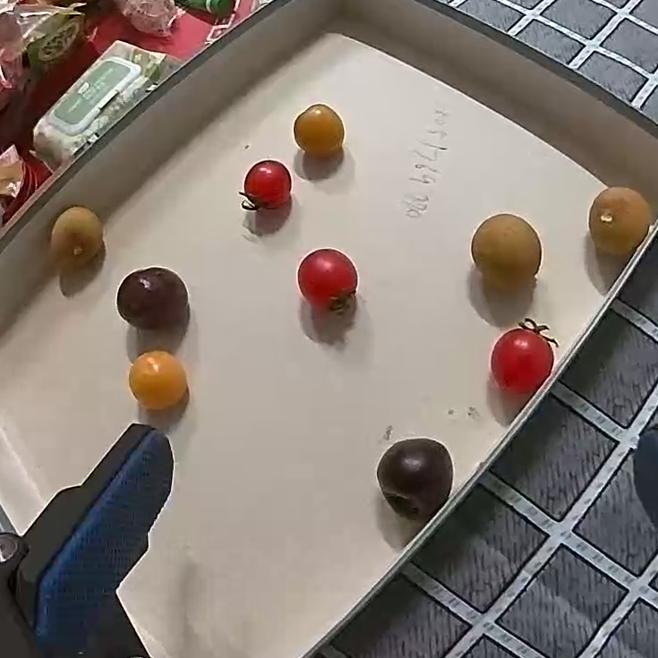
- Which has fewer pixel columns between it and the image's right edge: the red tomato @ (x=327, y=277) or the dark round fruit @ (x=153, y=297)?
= the red tomato
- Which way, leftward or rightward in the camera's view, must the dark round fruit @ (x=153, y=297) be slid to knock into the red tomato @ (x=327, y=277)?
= rightward
